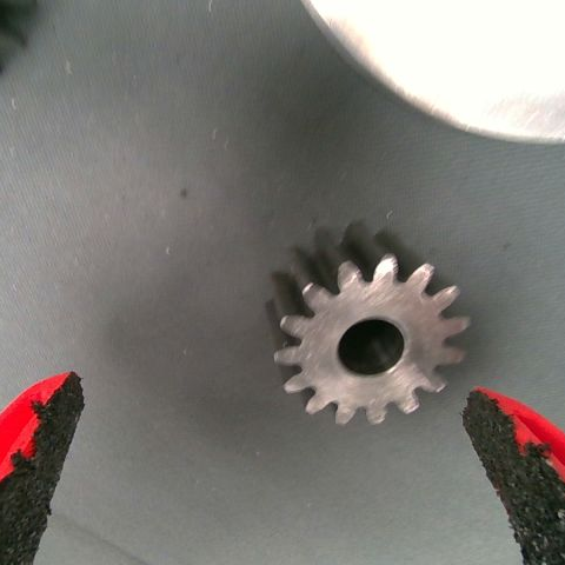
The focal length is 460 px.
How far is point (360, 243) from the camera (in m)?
0.114
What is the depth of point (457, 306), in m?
0.123
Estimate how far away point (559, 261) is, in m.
0.119
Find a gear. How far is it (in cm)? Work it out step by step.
Pixel: (372, 344)
Edges: (277, 286), (444, 381)
Size in the image = sqrt((444 - 277)**2 + (381 - 286)**2) = 192 px
Physical size ~ 4.5 cm
Distance from the camera = focal length * physical size / size in the image = 460 * 4.5 / 192 = 10.8 cm
